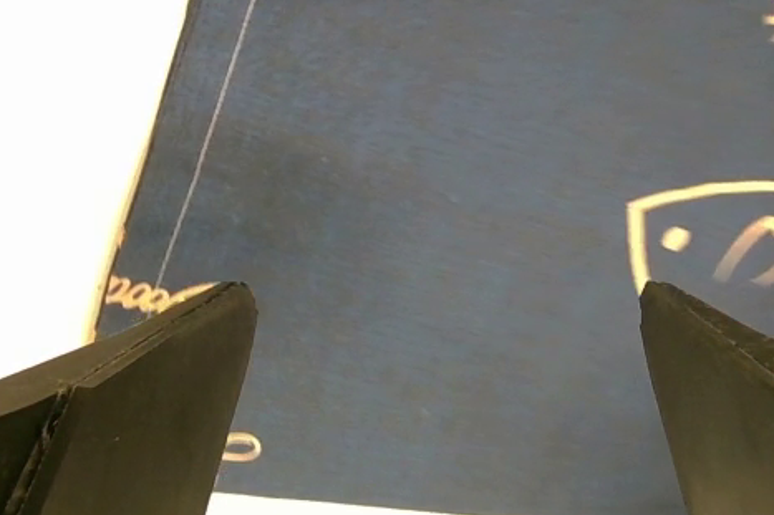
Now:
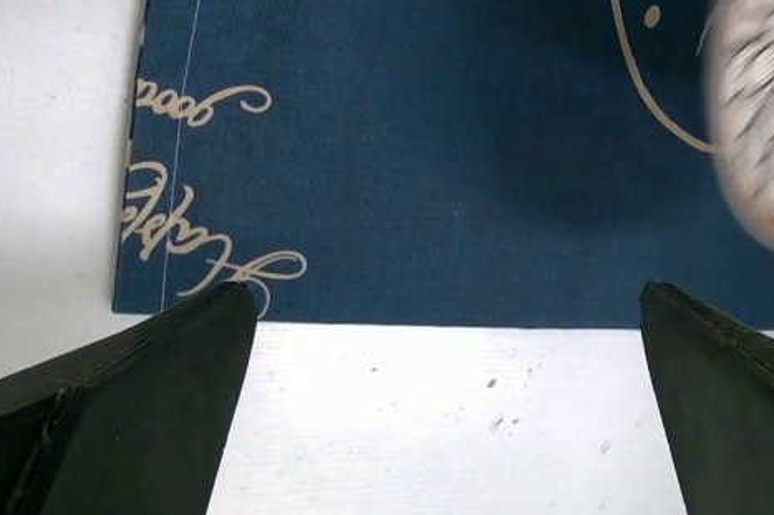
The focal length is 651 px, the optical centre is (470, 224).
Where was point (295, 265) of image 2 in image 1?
[248, 447]
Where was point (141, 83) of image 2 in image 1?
[114, 280]
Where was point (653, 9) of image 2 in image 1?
[680, 232]
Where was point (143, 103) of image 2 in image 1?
[113, 299]
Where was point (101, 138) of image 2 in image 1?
[69, 321]
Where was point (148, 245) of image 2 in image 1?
hidden
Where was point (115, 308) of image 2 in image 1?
hidden
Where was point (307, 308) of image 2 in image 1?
[255, 484]
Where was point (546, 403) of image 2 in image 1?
out of view
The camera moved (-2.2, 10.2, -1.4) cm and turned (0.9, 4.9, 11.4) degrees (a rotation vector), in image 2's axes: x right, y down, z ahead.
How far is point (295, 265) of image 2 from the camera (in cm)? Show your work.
In image 1: (248, 447)
Lens distortion: small
Without the rotation = (248, 447) rotated by (-0.9, -4.9, -11.4) degrees = (235, 512)
Parallax in y = 512 − 265 = 247 px
Pixels from centre = 512 − 224 = 288 px
Depth = (focal length × move down − pixels from centre × move ahead) ÷ parallax = (651 × 10.2 − 288 × (-1.4)) ÷ 247 = (6640.2 − (-403.2)) ÷ 247 = 7043.4 ÷ 247 = 28.5 cm
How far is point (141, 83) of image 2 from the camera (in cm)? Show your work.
In image 1: (114, 280)
Lens distortion: small
Without the rotation = (114, 280) rotated by (-0.9, -4.9, -11.4) degrees = (58, 372)
Parallax in y = 372 − 83 = 289 px
Pixels from centre = 372 − 224 = 148 px
Depth = (focal length × move down − pixels from centre × move ahead) ÷ parallax = (651 × 10.2 − 148 × (-1.4)) ÷ 289 = (6640.2 − (-207.2)) ÷ 289 = 6847.4 ÷ 289 = 23.7 cm
